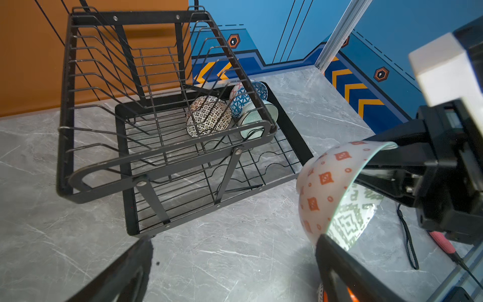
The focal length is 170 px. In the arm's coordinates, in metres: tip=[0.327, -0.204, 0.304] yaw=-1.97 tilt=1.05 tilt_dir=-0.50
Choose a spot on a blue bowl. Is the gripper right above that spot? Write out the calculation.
Blue bowl: pixel (239, 105)
Going straight down, the gripper lands at: (207, 260)
Error right in the picture ≈ 0.050 m
Error up in the picture ≈ 0.315 m
Picture right, in the arm's axes = (cos(yaw), sin(yaw)) = (cos(-1.97), sin(-1.97)) = (-0.389, -0.921)
Picture up, in the arm's axes = (-sin(yaw), cos(yaw)) = (0.921, -0.389)
Move = error right × picture right + error up × picture up = 0.050 × (-0.389, -0.921) + 0.315 × (0.921, -0.389) = (0.271, -0.169) m
Goal = tip + move = (0.327, -0.204) + (0.271, -0.169) = (0.598, -0.373) m
Distance to move = √(0.271² + (-0.169)²) = 0.319 m
Lined up (within 0.02 m)? 0.319 ≥ 0.02, so no
